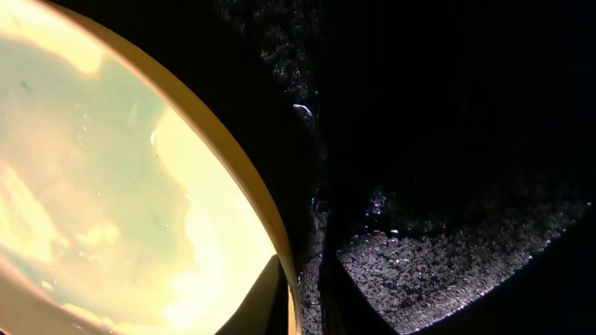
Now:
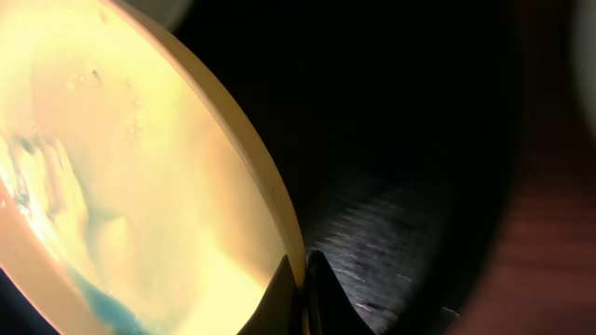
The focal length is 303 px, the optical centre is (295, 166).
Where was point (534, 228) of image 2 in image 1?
out of view
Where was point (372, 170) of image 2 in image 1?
[434, 23]
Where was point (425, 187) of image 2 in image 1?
[567, 51]
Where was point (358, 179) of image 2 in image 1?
[402, 47]
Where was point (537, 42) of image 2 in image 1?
out of view
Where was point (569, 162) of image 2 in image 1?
out of view
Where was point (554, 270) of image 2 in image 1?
out of view
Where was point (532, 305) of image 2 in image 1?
out of view
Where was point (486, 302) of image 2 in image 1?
out of view
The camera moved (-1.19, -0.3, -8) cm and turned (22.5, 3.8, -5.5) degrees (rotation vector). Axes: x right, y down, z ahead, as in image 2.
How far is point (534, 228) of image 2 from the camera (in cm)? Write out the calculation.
Match in image 1: out of view, so can't triangulate
Depth by eye ≈ 13.9 cm
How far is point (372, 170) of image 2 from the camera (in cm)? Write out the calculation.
Match in image 1: (434, 23)
Lens distortion: small
Corrected for the turn = (434, 23) rotated by (-22.5, -3.8, 5.5) degrees = (406, 164)
Disparity in x = 406 - 372 = 34 px
Pixels from centre = 406 - 295 = 111 px
Depth = (focal length · move right - pixels from centre · move ahead) / disparity = (303 · (-1.19) - 111 · (-8)) / 34 = (-360.57 - (-888)) / 34 = 527.43 / 34 = 15.5 cm
